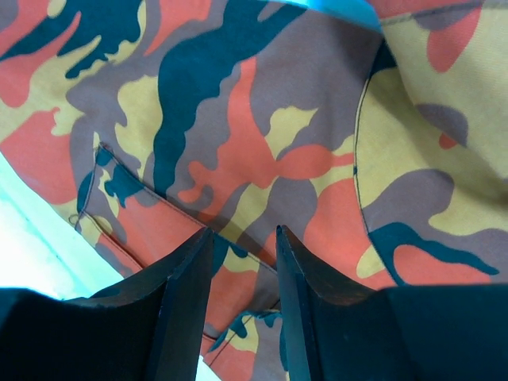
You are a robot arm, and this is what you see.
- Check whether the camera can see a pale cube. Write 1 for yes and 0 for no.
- 0
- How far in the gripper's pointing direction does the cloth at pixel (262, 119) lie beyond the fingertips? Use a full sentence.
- To be level with the cloth at pixel (262, 119), the gripper must still advance 81 millimeters.
